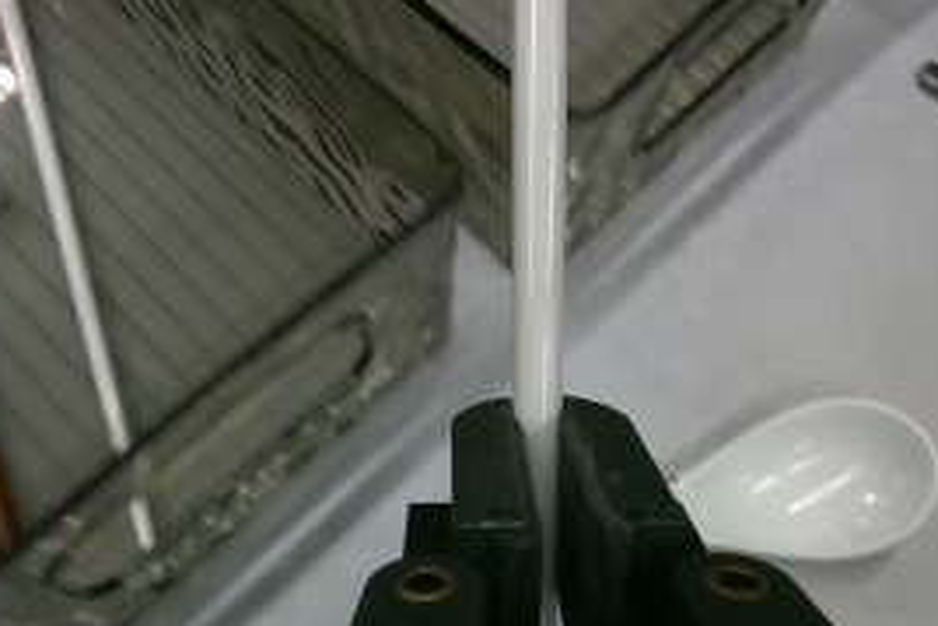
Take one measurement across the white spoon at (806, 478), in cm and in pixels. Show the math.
Real size ≈ 4.1 cm
Edge pixels: (806, 407), (806, 557)
Size in pixels = 557 - 407 = 150 px
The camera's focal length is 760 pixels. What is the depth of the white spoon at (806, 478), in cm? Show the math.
Depth = focal length × real size / size in pixels = 760 × 4.1 / 150 = 20.8 cm
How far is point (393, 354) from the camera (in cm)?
19.9
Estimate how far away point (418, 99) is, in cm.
20.2
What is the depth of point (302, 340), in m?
0.15
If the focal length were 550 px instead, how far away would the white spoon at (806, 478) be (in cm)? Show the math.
Depth = focal length × real size / size in pixels = 550 × 4.1 / 150 = 15.0 cm
